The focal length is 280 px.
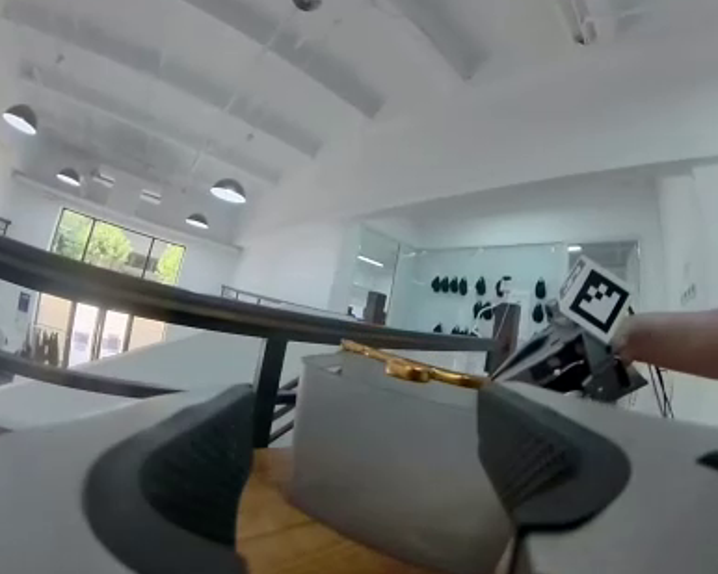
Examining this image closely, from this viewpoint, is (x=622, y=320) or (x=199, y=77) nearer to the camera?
(x=622, y=320)

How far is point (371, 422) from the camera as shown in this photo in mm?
342

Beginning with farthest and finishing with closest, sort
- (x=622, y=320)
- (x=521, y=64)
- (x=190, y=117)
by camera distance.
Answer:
(x=190, y=117)
(x=521, y=64)
(x=622, y=320)

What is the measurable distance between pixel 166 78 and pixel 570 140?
4.831 metres

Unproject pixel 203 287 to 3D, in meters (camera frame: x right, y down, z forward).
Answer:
(-3.491, 0.060, 5.914)

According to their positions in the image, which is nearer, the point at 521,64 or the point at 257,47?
the point at 521,64

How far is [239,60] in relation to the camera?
107.28 inches

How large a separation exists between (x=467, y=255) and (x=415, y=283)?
1.057 meters

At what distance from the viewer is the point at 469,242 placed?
415.0 centimetres

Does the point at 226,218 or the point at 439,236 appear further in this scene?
the point at 226,218

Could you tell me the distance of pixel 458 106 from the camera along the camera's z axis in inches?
94.66

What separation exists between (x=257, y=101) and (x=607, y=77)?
168.25 inches

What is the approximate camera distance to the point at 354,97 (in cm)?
311.8

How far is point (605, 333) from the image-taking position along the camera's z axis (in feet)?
0.775

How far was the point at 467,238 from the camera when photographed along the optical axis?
409.9 cm

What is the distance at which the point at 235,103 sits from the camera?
3505mm

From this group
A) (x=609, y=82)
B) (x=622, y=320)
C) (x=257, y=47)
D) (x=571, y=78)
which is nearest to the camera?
(x=622, y=320)

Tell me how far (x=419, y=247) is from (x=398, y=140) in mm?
2245

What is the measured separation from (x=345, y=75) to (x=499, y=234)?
119.31 inches

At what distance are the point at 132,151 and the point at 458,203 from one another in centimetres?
644.6

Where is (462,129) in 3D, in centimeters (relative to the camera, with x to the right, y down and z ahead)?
(100.0, -151.5, 234.1)

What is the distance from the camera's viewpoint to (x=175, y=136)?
407.1 cm

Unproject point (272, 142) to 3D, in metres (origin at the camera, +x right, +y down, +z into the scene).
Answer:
(-1.497, -2.436, 4.269)
